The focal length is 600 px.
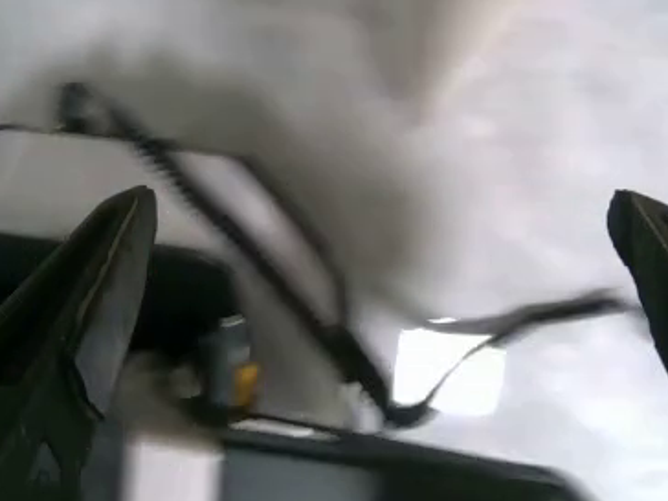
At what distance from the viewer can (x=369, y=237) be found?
2.513 ft

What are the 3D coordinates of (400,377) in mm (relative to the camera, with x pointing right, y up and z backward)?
(86, -162, -781)

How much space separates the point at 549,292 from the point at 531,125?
0.21 m

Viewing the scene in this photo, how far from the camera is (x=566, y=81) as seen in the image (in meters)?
0.72

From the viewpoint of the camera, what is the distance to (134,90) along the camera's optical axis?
0.78 m

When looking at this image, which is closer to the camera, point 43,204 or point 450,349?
point 43,204

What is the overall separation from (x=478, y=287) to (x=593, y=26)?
35.2cm

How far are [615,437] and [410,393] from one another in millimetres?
272

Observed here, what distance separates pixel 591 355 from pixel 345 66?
484 mm

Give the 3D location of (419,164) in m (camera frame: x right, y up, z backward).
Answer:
(0.107, 0.108, -0.747)

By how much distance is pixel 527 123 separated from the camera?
0.73m

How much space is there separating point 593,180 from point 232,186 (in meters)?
0.46

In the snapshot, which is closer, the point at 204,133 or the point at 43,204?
the point at 43,204

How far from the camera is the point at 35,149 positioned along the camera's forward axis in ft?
1.73

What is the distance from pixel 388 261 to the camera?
769 mm

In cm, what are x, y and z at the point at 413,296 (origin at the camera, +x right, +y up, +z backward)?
(10.2, -5.8, -77.5)

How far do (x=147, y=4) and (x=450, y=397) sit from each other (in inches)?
25.44

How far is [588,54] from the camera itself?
72.0cm

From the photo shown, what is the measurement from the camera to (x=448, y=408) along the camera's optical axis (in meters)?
0.79

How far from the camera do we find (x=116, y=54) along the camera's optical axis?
0.78 metres
